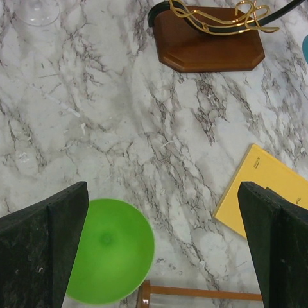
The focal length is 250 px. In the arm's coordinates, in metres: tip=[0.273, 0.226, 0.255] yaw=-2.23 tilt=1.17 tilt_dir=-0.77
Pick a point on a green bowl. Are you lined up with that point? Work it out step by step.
Green bowl: pixel (106, 257)
Where the gripper would land if lowered vertically: (127, 210)
Gap right in the picture ≈ -0.027 m
Gap up in the picture ≈ -0.056 m
Picture right, in the arm's axes = (cos(yaw), sin(yaw)) = (cos(-2.23), sin(-2.23)) = (-0.612, -0.790)
Picture up, in the arm's axes = (-sin(yaw), cos(yaw)) = (0.790, -0.612)
Move = gap right × picture right + gap up × picture up = -0.027 × (-0.612, -0.790) + (-0.056) × (0.790, -0.612) = (-0.028, 0.056) m
Target = tip + move = (0.273, 0.226) + (-0.028, 0.056) = (0.245, 0.282) m
Length of the move = √((-0.028)² + 0.056²) = 0.063 m
Lined up (within 0.02 m)? 0.063 ≥ 0.02, so no
